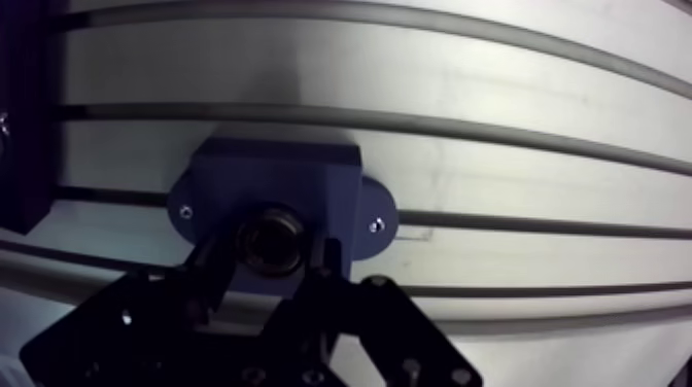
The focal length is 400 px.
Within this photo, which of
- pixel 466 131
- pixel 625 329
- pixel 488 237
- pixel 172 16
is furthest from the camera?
pixel 625 329

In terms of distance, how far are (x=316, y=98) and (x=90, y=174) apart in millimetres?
137

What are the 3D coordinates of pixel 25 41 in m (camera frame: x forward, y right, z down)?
(0.139, -0.161, -0.083)

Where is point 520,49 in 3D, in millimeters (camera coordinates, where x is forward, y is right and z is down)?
(163, 85, -73)

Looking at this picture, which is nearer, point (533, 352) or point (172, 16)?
point (172, 16)

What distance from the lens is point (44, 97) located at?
16.9cm

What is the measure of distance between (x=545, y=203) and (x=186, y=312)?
187 millimetres

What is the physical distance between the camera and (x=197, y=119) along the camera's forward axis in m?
0.181

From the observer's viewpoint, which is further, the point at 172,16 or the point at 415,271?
the point at 415,271

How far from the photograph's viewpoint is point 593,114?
0.578 ft

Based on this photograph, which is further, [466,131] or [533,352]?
[533,352]

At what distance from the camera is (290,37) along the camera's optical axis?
163 mm

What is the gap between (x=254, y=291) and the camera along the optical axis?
194mm

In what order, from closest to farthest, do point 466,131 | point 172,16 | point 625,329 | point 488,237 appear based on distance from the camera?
point 172,16 → point 466,131 → point 488,237 → point 625,329

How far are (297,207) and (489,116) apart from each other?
0.332 feet

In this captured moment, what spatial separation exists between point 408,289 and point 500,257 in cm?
5.9

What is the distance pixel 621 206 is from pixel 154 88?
0.274m

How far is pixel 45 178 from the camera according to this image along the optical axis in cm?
18.5

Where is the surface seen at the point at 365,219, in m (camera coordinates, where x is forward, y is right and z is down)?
(0.194, 0.011, 0.008)

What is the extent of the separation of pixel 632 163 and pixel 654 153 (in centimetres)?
1.7

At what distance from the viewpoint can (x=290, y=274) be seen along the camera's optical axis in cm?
17.8

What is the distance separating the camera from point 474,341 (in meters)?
0.236

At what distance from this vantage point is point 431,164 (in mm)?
191
